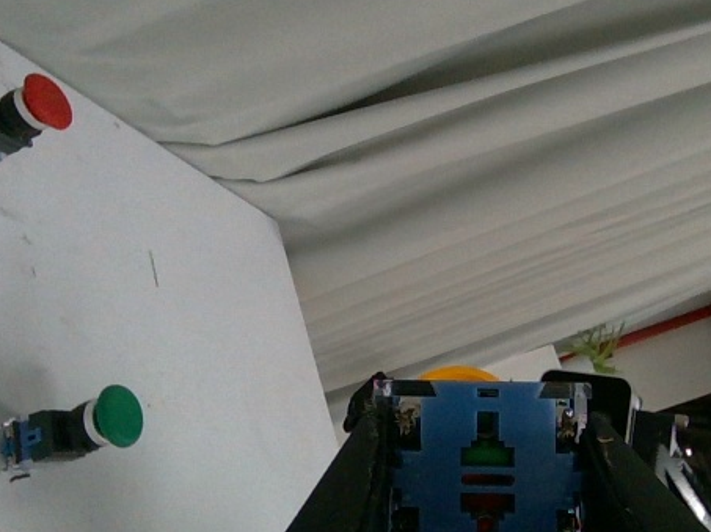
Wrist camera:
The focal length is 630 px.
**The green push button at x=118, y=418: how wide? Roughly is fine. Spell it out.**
Twenty-eight millimetres

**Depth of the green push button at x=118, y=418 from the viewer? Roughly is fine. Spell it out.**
Three hundred seventy-two millimetres

